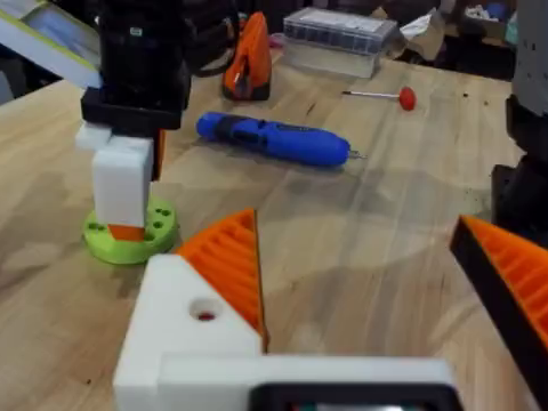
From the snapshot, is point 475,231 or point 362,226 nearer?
point 475,231

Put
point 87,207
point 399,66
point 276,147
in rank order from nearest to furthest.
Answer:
point 87,207 → point 276,147 → point 399,66

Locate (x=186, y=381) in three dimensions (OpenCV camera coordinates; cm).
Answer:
(-2.1, 4.2, 9.7)

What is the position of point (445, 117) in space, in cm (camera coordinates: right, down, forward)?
(28.6, -14.7, 70.5)

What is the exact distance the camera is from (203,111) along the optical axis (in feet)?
2.142

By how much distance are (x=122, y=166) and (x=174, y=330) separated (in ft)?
0.542

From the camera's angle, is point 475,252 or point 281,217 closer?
point 475,252

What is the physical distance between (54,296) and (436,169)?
1.561ft

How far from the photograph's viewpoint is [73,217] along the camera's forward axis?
16.89 inches

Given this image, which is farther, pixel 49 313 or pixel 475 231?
pixel 49 313

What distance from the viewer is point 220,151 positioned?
0.560 metres

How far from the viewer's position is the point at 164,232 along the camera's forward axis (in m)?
0.390

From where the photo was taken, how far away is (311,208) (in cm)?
47.3

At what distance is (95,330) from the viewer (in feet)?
1.061

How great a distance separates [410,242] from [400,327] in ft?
0.374

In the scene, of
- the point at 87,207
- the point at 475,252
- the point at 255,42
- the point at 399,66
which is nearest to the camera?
the point at 475,252

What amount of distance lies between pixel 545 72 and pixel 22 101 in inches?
26.74

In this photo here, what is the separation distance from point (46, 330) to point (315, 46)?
0.690 metres

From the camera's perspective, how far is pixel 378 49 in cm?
77.7

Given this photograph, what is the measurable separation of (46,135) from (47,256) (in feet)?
0.815

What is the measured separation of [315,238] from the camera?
433mm

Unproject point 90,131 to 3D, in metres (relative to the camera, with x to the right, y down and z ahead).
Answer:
(-0.122, -0.049, 0.272)

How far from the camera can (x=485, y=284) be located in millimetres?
170
